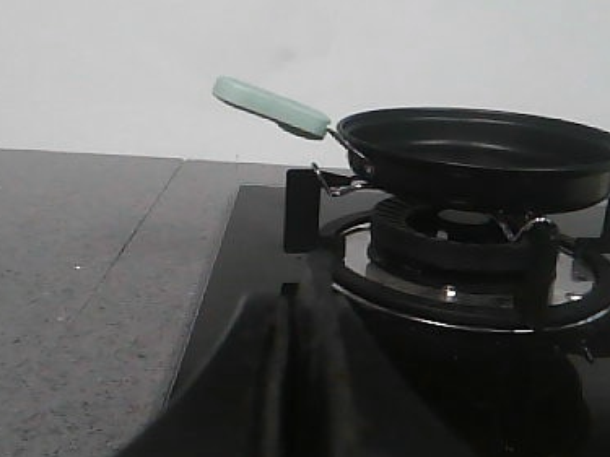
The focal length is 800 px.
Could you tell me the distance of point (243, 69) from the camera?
72.0cm

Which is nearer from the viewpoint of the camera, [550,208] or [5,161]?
[550,208]

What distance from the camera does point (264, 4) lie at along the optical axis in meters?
0.700

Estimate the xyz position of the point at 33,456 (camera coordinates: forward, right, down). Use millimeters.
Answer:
(300, -99, 82)

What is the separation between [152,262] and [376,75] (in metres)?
0.324

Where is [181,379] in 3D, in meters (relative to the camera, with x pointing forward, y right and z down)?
(0.354, -0.054, 0.065)

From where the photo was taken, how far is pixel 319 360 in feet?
0.333

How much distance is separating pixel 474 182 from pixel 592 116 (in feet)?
1.375

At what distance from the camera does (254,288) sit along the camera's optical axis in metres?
0.451

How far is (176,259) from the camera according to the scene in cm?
49.8

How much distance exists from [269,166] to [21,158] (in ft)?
0.724

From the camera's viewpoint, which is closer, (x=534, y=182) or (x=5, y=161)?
(x=534, y=182)

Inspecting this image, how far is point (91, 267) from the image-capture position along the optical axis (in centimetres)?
47.9

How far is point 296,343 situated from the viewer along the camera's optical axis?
0.116 metres

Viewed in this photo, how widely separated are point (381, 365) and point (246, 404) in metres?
0.020

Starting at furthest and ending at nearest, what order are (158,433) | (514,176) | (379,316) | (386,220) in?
(386,220)
(379,316)
(514,176)
(158,433)

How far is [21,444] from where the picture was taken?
30.6cm

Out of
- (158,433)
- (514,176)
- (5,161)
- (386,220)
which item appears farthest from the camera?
(5,161)

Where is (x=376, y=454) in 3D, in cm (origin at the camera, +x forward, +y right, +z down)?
(7.4, 0.6, 2.0)

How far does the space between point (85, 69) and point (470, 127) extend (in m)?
0.375

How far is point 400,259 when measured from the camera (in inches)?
17.50

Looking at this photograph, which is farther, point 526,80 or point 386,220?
point 526,80

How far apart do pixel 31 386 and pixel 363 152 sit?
18.5 centimetres
